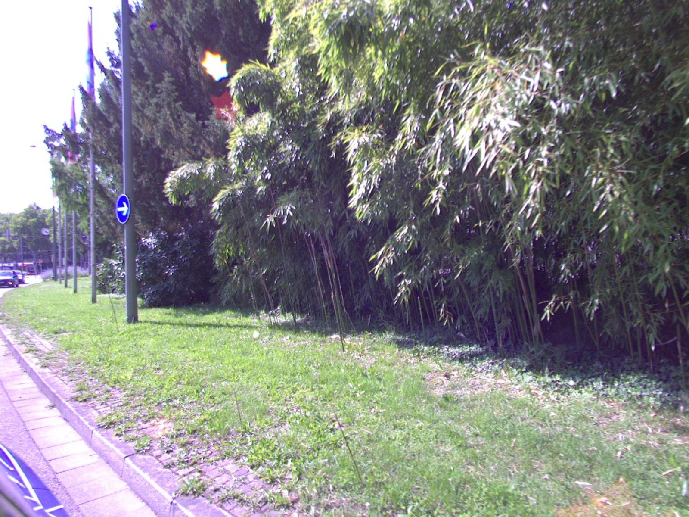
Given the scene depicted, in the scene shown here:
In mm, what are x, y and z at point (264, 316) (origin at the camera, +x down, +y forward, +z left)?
(1209, 9312, 1705)

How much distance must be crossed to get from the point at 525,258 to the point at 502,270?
266mm

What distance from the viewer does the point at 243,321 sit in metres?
9.18

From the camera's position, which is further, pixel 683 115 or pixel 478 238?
pixel 478 238

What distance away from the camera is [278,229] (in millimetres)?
8301

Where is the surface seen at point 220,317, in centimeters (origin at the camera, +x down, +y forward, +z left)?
(132, 1012, 288)

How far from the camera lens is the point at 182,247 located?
467 inches

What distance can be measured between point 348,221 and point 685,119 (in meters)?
4.36

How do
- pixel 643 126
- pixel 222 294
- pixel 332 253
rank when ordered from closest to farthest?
1. pixel 643 126
2. pixel 332 253
3. pixel 222 294

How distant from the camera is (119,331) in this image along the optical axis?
843cm

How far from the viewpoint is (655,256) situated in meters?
4.16

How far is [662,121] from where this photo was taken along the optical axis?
10.2ft

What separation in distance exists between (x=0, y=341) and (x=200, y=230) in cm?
504

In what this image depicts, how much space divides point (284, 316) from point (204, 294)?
4809 mm

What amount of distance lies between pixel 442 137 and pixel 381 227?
371 cm

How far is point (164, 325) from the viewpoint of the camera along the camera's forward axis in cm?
894

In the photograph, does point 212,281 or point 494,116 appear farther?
point 212,281

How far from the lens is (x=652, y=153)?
2.95 m

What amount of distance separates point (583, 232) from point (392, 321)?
4.40 m

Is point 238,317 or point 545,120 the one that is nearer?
point 545,120

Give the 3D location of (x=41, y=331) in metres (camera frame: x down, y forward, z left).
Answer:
(1.47, 9.08, 6.23)

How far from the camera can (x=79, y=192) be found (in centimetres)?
2039

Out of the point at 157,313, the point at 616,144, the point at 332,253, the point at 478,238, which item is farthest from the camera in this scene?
the point at 157,313
